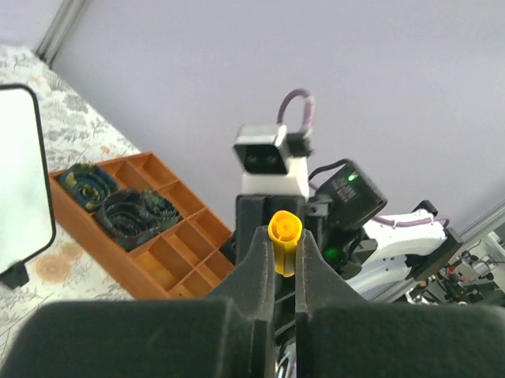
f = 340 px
* **the dark patterned cloth seen at (88, 184) width estimate:** 6.8 cm
* **nearer to lens (the whiteboard seen at (5, 213) / the orange-brown wooden tray):** the whiteboard
